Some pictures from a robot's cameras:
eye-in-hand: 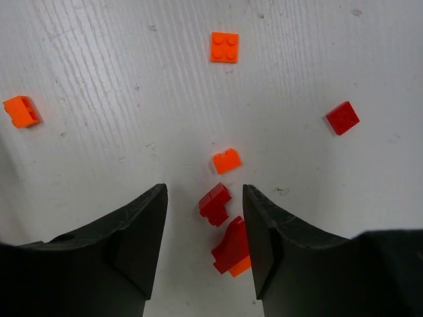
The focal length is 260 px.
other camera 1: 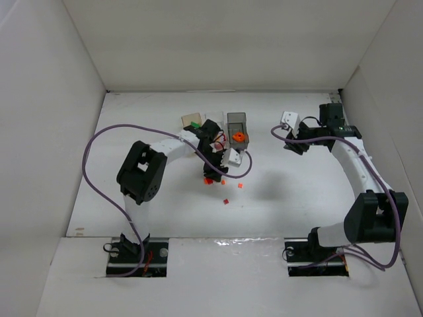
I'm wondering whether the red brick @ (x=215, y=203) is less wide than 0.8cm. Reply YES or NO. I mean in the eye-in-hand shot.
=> NO
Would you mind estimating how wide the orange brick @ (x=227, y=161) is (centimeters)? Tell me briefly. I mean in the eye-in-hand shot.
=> To fit around the orange brick @ (x=227, y=161), the fingers should spread 1.2cm.
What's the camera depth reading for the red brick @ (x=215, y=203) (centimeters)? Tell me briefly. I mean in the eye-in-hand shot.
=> In camera coordinates, the red brick @ (x=215, y=203) has a depth of 15.7cm.
